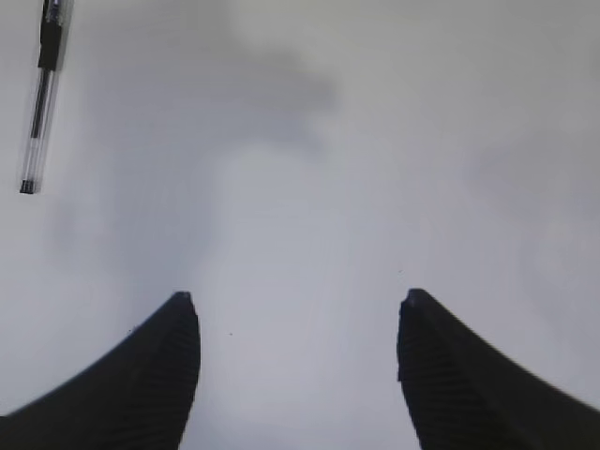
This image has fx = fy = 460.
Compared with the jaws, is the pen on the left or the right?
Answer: Left
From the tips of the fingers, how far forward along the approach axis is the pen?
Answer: 0.232 meters
